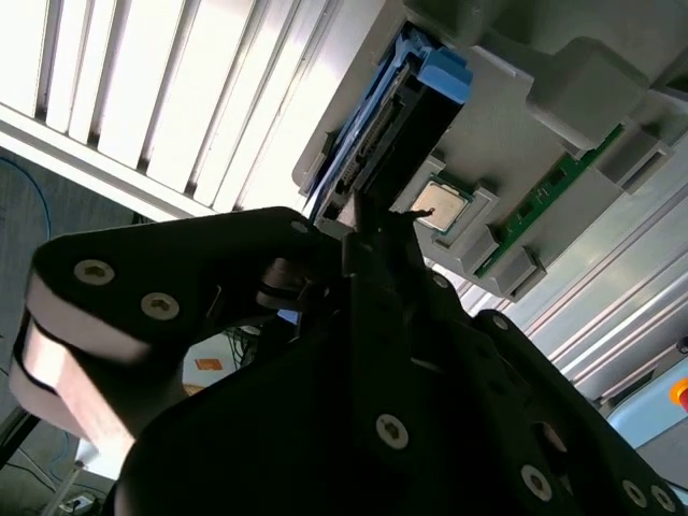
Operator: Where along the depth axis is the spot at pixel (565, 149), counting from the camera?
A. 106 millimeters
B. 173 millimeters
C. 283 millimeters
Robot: C
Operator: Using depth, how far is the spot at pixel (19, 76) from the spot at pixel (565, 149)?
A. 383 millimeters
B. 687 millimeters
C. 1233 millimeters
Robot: A
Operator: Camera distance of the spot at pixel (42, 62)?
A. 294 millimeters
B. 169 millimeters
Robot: A
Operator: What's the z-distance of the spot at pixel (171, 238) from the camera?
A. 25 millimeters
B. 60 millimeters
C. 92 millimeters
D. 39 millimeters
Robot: C
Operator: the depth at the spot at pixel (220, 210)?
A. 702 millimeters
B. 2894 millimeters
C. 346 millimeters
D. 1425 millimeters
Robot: C
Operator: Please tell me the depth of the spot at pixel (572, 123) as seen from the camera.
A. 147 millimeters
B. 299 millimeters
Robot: A
